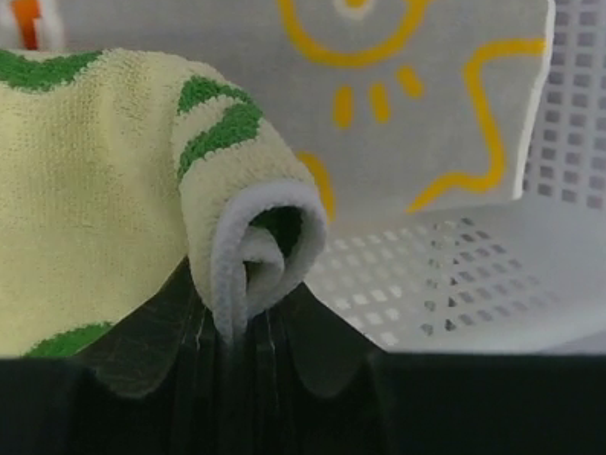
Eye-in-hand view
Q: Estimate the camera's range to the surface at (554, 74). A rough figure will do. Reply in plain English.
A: I'd say 32 centimetres.
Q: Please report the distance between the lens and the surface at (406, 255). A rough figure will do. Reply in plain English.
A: Approximately 32 centimetres.
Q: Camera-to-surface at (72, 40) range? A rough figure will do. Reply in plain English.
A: The surface at (72, 40) sits about 21 centimetres away.
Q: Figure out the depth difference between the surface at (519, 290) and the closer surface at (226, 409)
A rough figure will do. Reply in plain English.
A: Depth difference is 22 centimetres.
